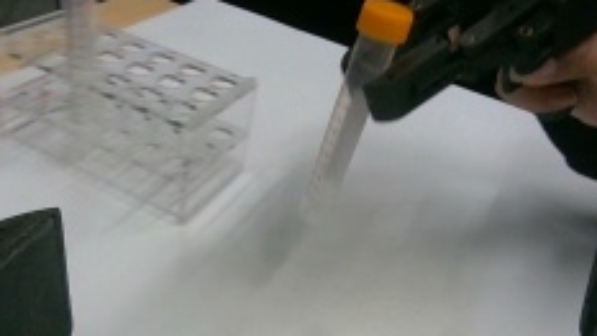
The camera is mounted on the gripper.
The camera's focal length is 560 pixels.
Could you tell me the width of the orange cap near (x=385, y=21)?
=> 1.9 centimeters
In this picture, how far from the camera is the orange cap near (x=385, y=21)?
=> 21.9 centimeters
